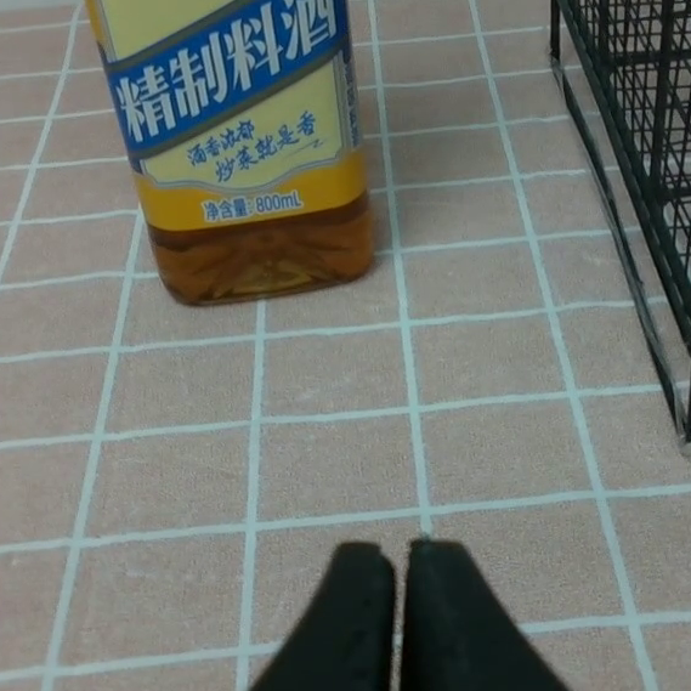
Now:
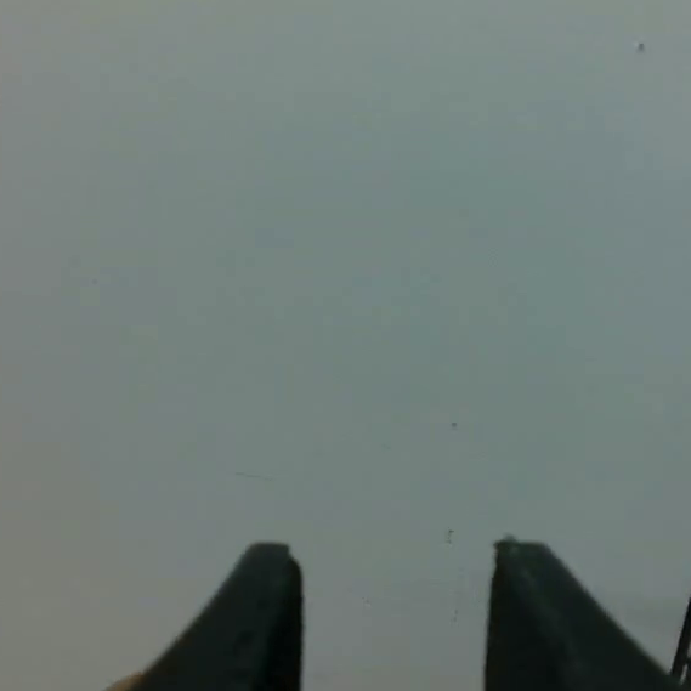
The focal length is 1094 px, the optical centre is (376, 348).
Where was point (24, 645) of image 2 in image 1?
out of view
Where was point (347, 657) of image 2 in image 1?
out of view
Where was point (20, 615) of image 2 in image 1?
out of view
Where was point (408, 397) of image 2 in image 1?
out of view
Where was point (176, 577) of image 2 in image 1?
out of view
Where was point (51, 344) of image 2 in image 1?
out of view
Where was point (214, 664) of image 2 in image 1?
on the gripper
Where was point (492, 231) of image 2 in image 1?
out of view
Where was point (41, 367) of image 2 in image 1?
out of view
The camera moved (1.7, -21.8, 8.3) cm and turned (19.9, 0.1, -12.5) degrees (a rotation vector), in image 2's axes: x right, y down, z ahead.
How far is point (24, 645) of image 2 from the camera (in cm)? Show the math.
Same point in image 1: out of view, so can't triangulate
Depth: about 48.0 cm
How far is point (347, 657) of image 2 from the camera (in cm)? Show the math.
Same point in image 1: out of view, so can't triangulate
Depth: about 47.0 cm
